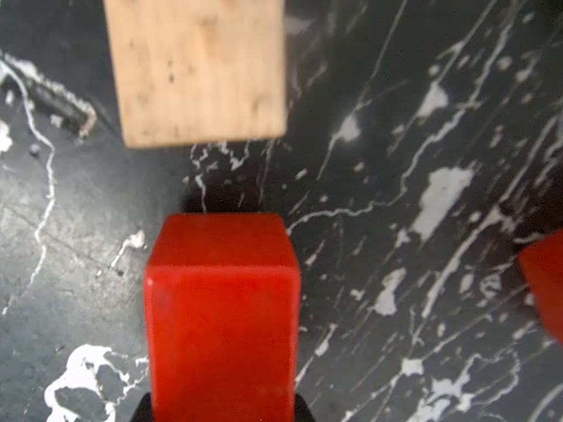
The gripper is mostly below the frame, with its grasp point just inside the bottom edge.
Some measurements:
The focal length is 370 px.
The beige brick at (195,3) is the target. How far do I shift sideways and vertically to align?
[a] 0.7 cm to the left, then 8.8 cm down
[b] 0.7 cm to the left, then 8.8 cm up
b
side-to-side offset of the red brick at (222,314) from fingertips
0.2 cm to the left
How far to go forward till I'm level with the beige brick at (195,3)?
0.9 cm
Would you say the end effector should go up or down, in its camera view, to point directly at the red brick at (222,314)?
[a] down
[b] up
b
